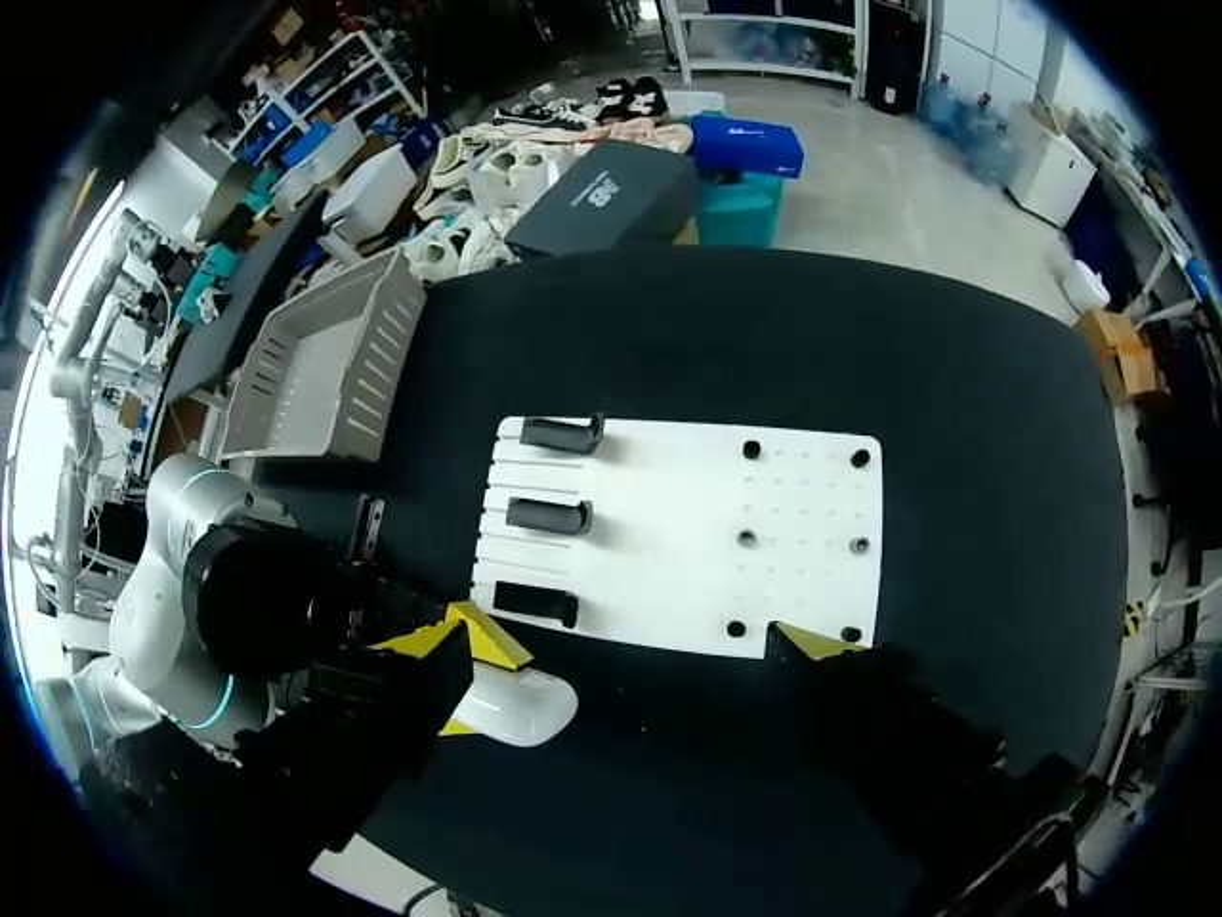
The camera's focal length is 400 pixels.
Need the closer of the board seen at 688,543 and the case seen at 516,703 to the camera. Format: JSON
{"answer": "case"}

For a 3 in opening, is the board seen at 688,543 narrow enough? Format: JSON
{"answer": false}

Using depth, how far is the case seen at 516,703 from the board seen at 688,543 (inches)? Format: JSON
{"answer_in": 6.7}

